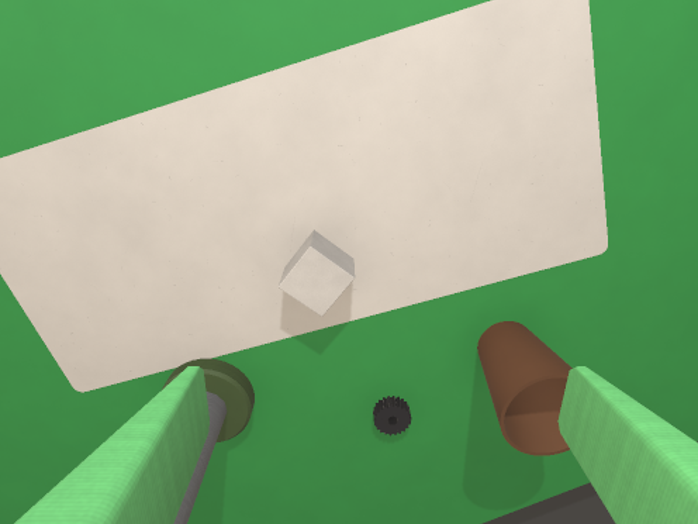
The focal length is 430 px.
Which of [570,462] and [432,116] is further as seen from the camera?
[570,462]

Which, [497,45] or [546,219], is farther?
[546,219]

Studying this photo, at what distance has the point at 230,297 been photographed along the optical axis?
1.317 feet

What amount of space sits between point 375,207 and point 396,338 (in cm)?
13.3

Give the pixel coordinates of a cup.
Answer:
(512,372)

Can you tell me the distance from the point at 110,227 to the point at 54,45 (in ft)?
0.468

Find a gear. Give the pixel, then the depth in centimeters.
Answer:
(391, 416), 43.5 centimeters

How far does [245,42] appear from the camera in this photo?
1.065 feet

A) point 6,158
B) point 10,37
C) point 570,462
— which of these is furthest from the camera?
point 570,462

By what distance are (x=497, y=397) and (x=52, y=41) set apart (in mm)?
437

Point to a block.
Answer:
(317, 273)

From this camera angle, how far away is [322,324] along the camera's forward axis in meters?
0.413

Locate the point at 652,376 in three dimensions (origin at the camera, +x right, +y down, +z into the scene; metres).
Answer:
(0.312, 0.118, 0.440)

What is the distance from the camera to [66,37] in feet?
1.057

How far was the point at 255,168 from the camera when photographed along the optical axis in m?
0.358

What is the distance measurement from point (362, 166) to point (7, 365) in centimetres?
39.6

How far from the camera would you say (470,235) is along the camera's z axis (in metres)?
0.382

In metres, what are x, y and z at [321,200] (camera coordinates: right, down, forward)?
(-0.024, -0.053, 0.369)

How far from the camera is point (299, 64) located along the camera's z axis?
330 millimetres

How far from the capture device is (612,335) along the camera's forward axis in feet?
1.383
